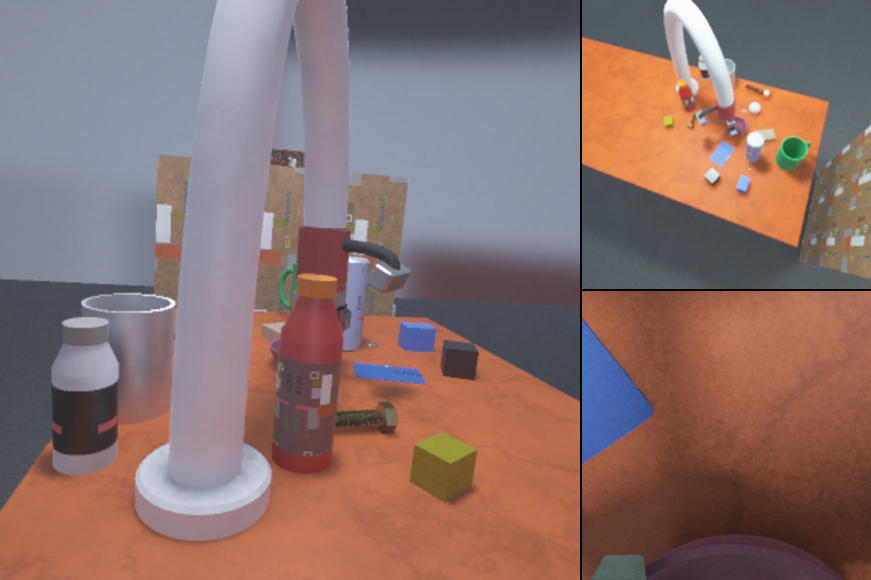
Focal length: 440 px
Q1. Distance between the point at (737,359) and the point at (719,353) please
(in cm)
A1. 0.5 cm

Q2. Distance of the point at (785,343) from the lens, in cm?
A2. 12.0 cm

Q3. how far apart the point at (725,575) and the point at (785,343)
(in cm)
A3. 7.7 cm

